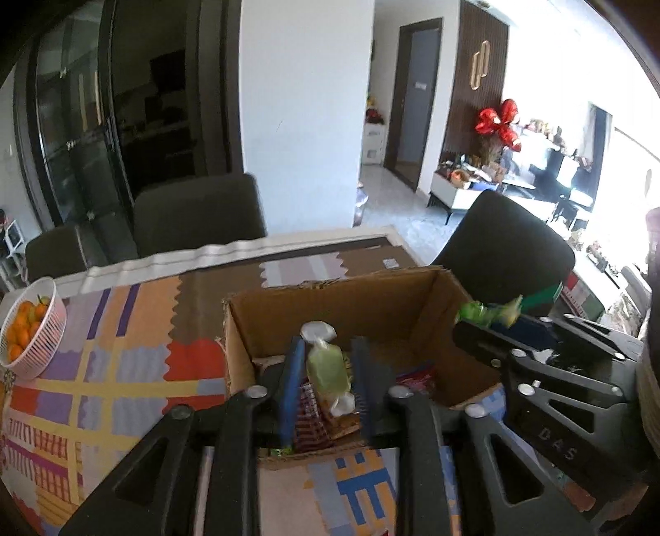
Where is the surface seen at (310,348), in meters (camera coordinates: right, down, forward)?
(-0.008, 0.034, 0.125)

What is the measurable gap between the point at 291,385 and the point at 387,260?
466 mm

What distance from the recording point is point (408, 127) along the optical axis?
9.270 ft

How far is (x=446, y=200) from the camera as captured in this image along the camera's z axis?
2.078 meters

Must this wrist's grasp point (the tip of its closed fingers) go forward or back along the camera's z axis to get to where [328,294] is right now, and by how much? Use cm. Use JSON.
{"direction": "forward", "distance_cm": 11.6}

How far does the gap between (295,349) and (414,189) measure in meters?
2.995

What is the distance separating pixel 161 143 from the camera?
2309mm

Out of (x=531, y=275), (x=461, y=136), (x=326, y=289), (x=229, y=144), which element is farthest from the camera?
(x=461, y=136)

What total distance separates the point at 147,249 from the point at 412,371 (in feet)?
2.230

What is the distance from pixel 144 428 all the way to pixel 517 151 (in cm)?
293.3

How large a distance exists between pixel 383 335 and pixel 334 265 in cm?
20.3

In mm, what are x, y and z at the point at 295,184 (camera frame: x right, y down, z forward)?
(-162, -504, 1252)

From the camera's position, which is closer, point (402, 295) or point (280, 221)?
point (402, 295)

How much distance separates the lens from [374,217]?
216.5 cm

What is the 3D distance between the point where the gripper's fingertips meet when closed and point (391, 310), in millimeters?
182

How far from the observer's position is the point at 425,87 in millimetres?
2359

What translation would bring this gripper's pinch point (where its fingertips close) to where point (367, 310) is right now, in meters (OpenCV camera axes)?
(0.046, -0.001, 0.153)

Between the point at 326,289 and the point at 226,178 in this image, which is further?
the point at 226,178

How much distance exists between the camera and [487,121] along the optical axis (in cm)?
167.3

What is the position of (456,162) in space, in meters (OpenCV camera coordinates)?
(1.239, -1.133, 2.011)

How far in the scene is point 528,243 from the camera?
0.518 m

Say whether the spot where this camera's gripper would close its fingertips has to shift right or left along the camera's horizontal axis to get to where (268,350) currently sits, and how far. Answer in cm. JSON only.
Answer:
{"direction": "left", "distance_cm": 7.1}

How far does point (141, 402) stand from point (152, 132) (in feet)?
11.169

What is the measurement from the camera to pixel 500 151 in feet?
6.222

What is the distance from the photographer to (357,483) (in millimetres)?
221

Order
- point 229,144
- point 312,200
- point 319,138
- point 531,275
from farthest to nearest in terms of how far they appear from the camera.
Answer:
point 312,200 → point 319,138 → point 229,144 → point 531,275
